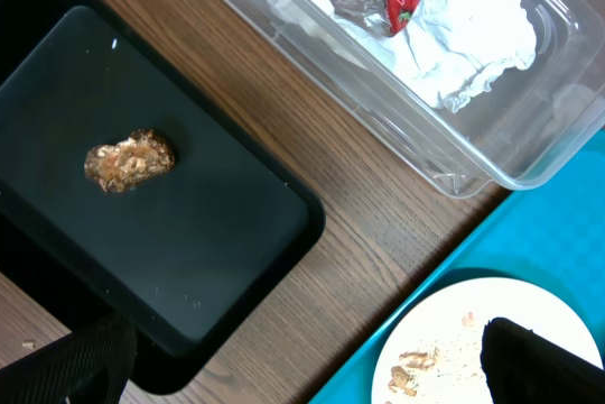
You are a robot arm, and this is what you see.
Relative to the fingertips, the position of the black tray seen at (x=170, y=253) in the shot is higher.
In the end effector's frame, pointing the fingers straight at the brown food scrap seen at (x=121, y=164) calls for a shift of 0.142 m to the left and 0.022 m down.
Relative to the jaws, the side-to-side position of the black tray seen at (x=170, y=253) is 0.114 m to the left.
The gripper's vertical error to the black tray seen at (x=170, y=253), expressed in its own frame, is 0.095 m down.
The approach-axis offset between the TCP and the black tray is 0.177 m.
